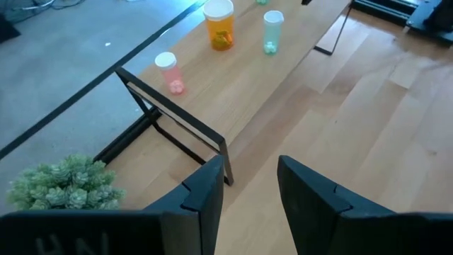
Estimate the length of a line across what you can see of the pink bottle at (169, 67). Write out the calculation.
Actual span ≈ 6.3 cm
Opposite edges: (161, 53), (182, 92)
Apparent span = sqrt((182 - 161)^2 + (92 - 53)^2) = 44 px
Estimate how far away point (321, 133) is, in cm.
45.6
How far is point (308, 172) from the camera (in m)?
0.086
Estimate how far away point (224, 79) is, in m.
0.349
